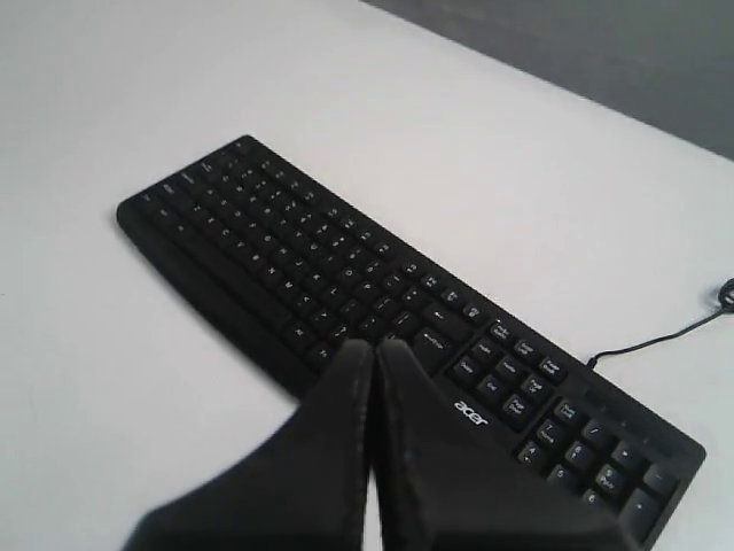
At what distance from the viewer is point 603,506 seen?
30.7cm

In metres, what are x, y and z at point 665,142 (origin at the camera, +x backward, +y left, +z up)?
(-0.563, -0.296, 0.110)

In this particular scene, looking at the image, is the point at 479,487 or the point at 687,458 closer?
the point at 479,487

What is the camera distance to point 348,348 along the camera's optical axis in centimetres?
10.9

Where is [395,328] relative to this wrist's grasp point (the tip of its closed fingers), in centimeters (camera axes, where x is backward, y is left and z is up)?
(-25.7, -1.8, -1.6)

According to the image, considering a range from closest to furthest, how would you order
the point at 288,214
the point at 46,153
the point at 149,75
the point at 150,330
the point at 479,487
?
the point at 479,487, the point at 150,330, the point at 288,214, the point at 46,153, the point at 149,75

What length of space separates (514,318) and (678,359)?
0.119m

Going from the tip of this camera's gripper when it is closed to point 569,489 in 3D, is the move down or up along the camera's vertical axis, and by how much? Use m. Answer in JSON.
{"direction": "down", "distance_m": 0.095}

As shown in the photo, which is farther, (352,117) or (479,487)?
(352,117)

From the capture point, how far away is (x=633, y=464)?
32.3 cm

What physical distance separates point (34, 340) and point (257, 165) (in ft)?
0.694

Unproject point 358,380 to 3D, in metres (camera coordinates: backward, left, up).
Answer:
(-0.096, 0.001, -0.021)

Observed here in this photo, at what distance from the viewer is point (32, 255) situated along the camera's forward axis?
0.434 m

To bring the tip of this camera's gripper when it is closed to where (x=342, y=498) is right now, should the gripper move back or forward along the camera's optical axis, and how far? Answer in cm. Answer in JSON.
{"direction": "back", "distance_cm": 6.1}

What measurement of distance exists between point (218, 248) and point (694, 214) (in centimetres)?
40.3

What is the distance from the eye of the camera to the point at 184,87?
0.594m

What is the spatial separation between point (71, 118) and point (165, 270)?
0.238 meters

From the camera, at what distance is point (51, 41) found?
0.644m

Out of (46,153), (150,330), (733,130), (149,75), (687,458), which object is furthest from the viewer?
(149,75)

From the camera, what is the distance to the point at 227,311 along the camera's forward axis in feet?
1.276

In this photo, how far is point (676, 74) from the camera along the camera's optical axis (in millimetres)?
563

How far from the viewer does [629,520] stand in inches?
11.90

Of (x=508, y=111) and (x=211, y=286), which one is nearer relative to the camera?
(x=211, y=286)

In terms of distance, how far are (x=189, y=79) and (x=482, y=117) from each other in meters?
0.310

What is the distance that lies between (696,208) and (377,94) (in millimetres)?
322

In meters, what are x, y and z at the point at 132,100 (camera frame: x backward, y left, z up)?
(-0.575, 0.236, 0.155)

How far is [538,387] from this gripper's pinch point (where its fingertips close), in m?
0.260
